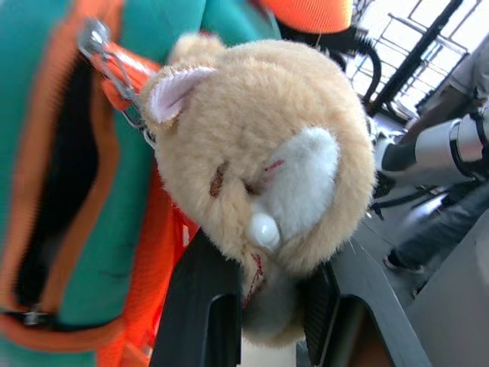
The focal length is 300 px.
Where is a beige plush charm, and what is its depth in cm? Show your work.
Position in the image: (257, 122)
Edges: (189, 215), (364, 121)
Size in pixels = √((364 − 189)² + (215 − 121)²) = 199 px
Real size ≈ 4.3 cm
Depth = focal length × real size ÷ size in pixels = 300 × 4.3 ÷ 199 = 6.5 cm
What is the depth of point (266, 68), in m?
0.064
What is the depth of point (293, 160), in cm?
6.1
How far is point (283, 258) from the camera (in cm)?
6.5
